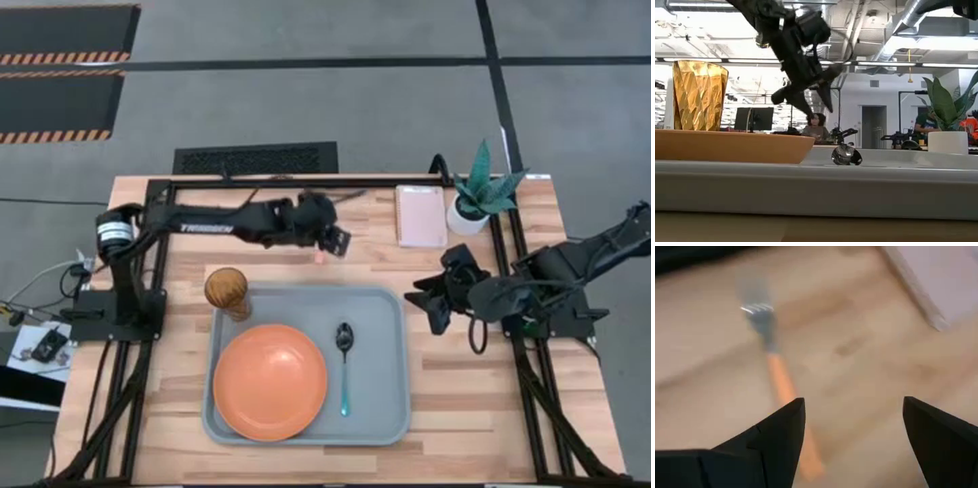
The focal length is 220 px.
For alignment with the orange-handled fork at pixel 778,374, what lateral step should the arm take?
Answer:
Probably 0.060 m left.
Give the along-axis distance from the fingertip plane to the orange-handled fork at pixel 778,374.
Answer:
Still 0.084 m.
